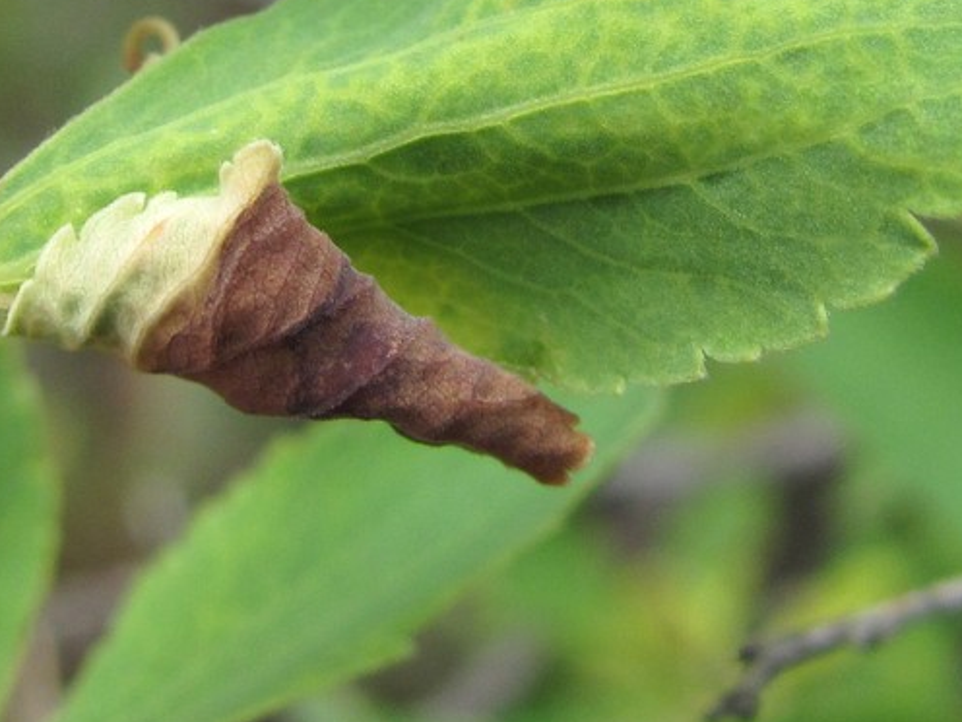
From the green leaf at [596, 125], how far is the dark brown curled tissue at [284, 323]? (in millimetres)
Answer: Best guess: 8 mm.
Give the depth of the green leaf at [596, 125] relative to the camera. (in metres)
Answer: 0.064 m, roughly.
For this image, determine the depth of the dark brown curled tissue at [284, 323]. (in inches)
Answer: The depth is 2.4 in.
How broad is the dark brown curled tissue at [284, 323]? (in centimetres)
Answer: I'd put it at 0.4 cm.
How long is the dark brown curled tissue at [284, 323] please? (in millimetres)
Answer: 12 mm.
